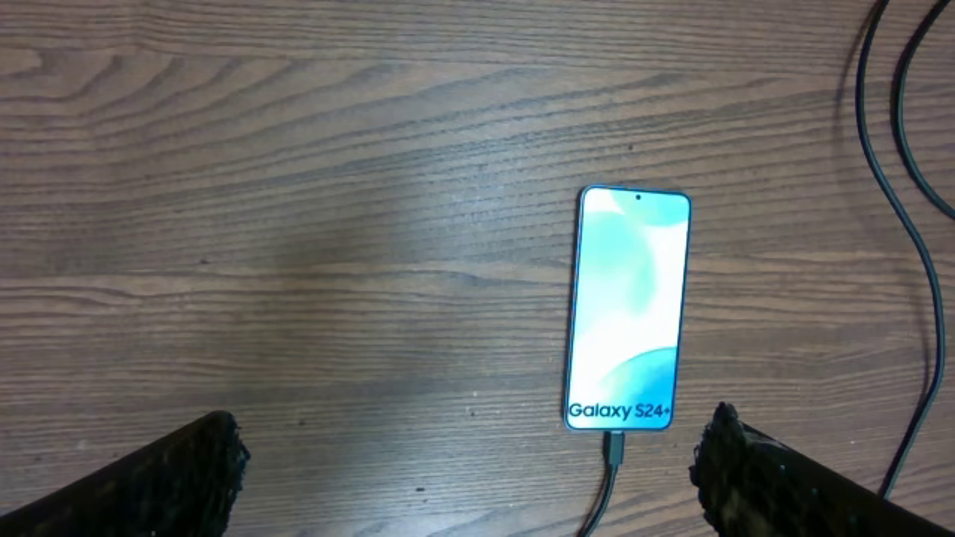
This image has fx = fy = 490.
length of the phone = 15.6 centimeters
the phone width estimate = 7.4 centimeters
the phone depth value = 30.8 centimeters
